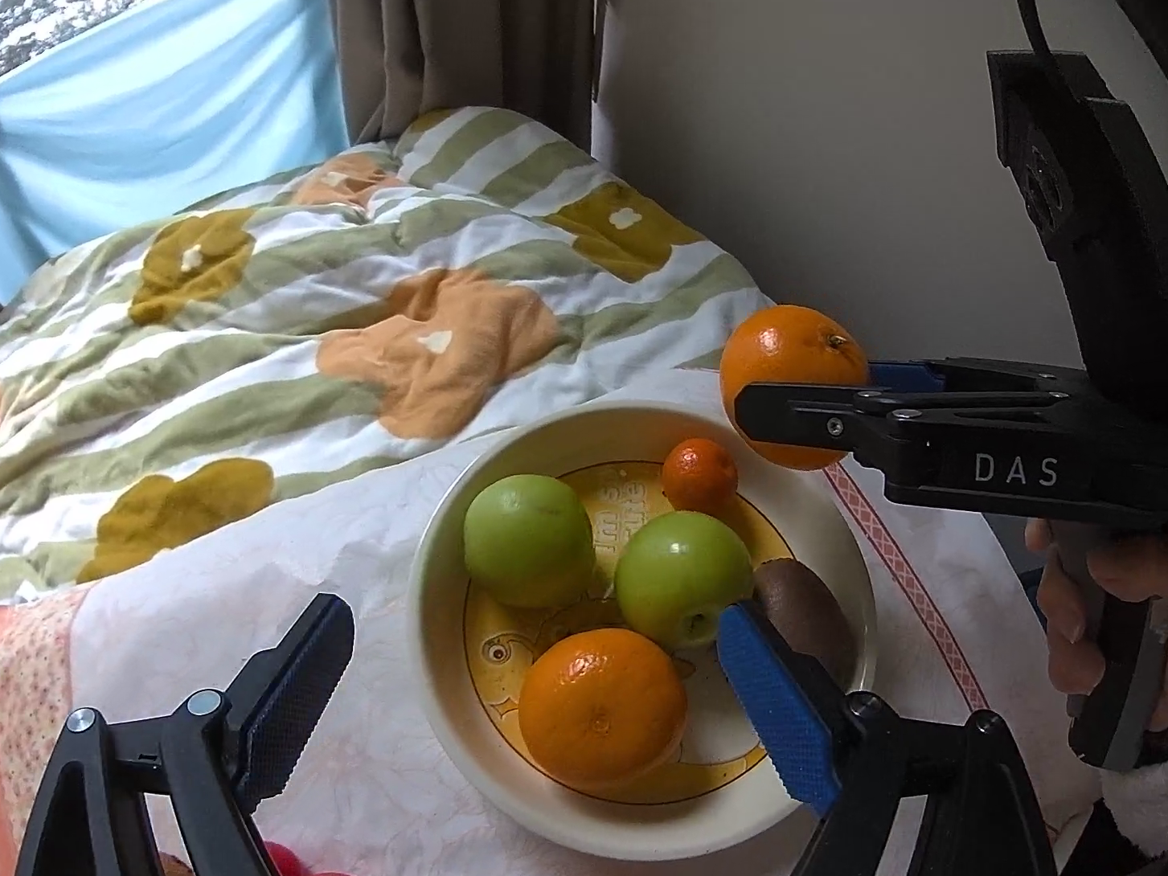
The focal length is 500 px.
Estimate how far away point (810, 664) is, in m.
0.08
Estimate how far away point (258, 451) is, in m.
0.46
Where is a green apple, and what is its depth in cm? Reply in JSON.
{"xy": [528, 532], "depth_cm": 17.5}
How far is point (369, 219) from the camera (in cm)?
71.6
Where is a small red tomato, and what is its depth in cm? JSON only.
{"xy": [278, 855], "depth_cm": 12.7}
